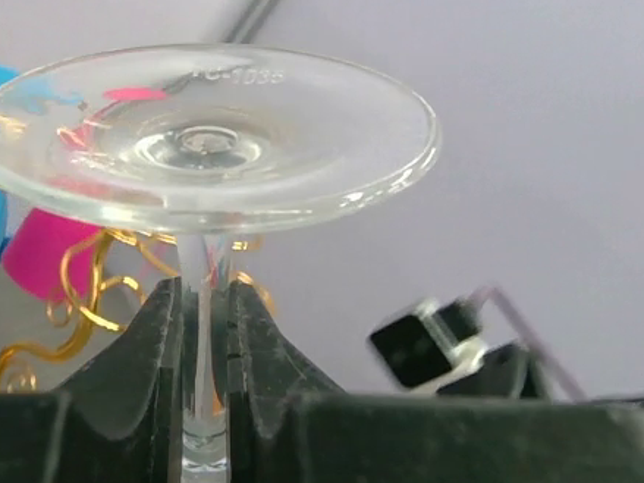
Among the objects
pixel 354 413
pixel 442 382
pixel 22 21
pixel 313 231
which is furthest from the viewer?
pixel 313 231

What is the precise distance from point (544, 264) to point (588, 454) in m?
0.778

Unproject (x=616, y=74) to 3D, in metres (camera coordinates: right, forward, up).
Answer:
(0.316, 0.744, 0.183)

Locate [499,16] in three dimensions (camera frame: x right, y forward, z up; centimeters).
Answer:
(20.6, 78.6, 26.7)

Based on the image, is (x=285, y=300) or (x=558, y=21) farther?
(x=285, y=300)

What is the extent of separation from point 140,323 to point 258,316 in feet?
0.072

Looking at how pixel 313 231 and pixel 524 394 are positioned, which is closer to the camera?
pixel 524 394

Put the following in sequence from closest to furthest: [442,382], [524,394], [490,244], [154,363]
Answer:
[154,363], [524,394], [442,382], [490,244]

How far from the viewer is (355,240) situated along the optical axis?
85.4cm

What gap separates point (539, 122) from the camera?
0.774 meters

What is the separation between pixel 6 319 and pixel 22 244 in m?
0.267

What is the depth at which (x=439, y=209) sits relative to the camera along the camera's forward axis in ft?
2.675

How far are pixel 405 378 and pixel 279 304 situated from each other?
1.660 ft

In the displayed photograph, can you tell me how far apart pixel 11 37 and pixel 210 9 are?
12.05 inches

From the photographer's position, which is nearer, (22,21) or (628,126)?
(22,21)

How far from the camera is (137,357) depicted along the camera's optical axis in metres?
0.093

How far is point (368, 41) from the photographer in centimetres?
83.9

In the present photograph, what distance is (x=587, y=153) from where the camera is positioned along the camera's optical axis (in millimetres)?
758

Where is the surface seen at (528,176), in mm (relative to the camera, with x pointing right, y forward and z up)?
(234, 780, 75)

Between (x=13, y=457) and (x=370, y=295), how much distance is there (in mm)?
824

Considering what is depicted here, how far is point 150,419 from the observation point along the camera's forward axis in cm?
7.2

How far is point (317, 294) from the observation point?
875 mm

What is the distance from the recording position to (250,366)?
9.2 cm
